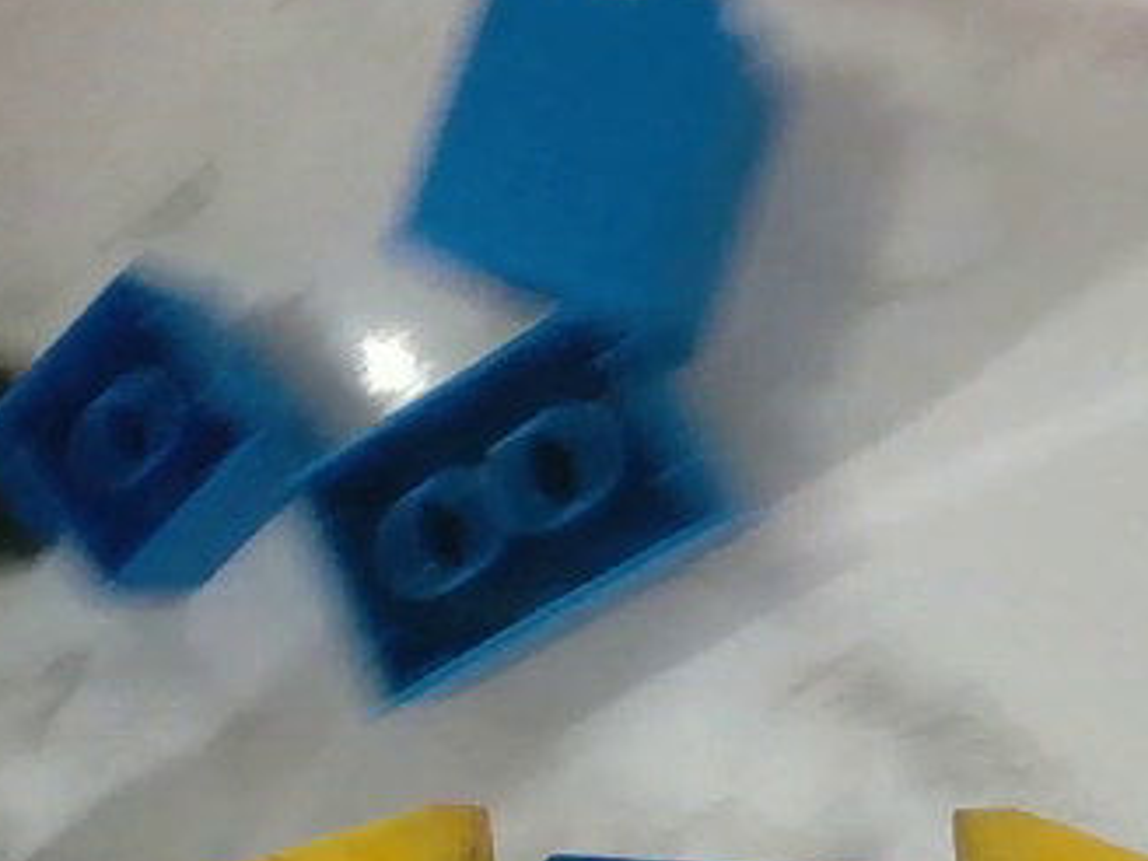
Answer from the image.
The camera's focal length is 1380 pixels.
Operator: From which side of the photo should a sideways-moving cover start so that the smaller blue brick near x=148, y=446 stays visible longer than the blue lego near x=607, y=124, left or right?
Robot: right
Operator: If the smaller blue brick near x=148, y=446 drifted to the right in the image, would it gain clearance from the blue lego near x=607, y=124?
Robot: no
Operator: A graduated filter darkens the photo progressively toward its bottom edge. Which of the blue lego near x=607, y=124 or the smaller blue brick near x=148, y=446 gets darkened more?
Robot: the smaller blue brick
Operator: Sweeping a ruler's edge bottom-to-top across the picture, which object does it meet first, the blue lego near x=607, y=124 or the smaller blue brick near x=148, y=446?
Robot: the smaller blue brick
